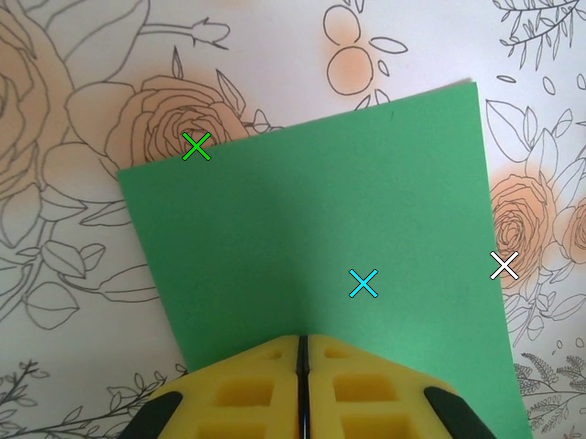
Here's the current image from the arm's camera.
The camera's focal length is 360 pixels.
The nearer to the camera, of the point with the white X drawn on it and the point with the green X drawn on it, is the point with the green X drawn on it.
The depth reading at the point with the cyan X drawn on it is 97 millimetres.
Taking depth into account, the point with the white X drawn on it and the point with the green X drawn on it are 105 millimetres apart.
